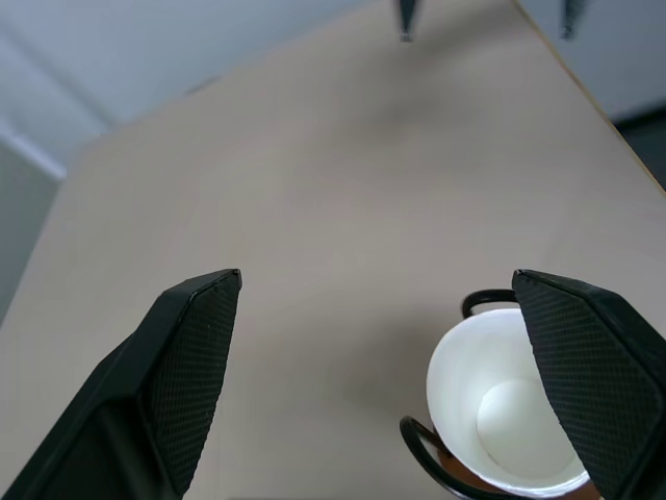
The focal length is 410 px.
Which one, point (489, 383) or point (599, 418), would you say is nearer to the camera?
point (599, 418)

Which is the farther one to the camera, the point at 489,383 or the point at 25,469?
the point at 489,383

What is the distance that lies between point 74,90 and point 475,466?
3.561 feet

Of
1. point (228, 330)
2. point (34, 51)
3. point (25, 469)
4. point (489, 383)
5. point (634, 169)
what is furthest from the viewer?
point (34, 51)

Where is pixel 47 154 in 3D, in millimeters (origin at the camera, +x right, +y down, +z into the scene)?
(-739, -251, 1047)

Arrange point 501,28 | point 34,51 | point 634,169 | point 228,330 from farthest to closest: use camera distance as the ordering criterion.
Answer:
point 34,51, point 501,28, point 634,169, point 228,330

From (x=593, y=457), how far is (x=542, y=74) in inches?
16.45

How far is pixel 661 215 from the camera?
11.47 inches

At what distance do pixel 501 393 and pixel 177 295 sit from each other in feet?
0.690

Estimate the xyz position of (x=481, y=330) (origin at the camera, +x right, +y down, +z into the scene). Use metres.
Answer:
(0.079, 0.042, 0.218)

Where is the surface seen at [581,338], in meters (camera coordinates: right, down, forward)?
(0.046, 0.016, 0.076)

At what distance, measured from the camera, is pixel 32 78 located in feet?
2.913

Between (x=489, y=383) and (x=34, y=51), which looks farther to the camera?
(x=34, y=51)

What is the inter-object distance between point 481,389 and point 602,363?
17.6 cm

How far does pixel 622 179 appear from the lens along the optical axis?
316 mm

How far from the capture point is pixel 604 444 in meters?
0.070

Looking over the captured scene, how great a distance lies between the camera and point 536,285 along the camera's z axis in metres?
0.094

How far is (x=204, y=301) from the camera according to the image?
0.079 m

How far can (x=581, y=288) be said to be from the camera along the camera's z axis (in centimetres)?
8.0

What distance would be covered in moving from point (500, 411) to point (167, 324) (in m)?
0.212

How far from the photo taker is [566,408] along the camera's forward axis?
0.081 metres

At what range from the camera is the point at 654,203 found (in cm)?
29.8
